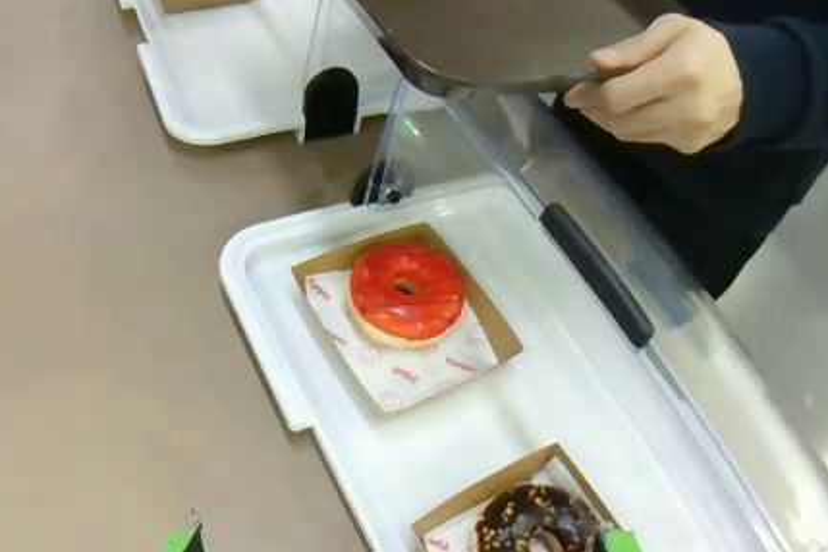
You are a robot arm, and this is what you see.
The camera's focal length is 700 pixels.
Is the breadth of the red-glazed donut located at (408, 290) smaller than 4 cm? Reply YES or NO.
NO
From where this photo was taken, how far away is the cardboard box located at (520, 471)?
46.7 cm
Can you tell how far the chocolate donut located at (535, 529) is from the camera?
44.2 cm
